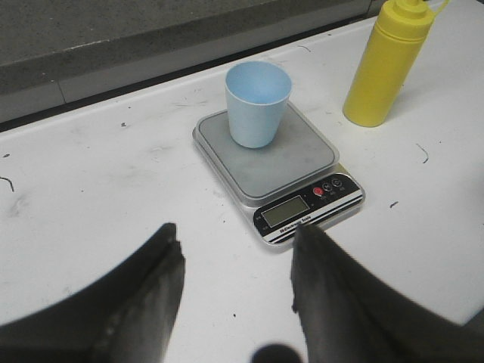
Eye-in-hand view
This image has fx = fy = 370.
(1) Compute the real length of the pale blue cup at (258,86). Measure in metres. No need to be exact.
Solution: The maximum extent of the pale blue cup at (258,86) is roughly 0.10 m.
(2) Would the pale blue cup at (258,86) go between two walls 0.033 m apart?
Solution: no
